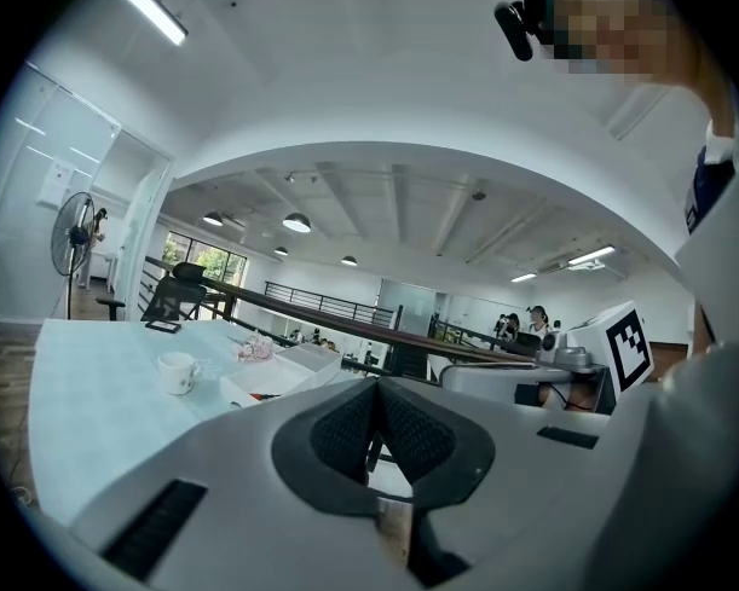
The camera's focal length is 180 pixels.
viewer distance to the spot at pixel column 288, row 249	6.85 m.
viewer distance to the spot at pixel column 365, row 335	0.94 m.
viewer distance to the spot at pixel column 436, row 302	6.41 m.
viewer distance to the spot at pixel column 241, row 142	1.37 m.
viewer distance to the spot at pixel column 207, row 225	4.30 m.
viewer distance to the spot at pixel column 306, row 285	6.94 m.
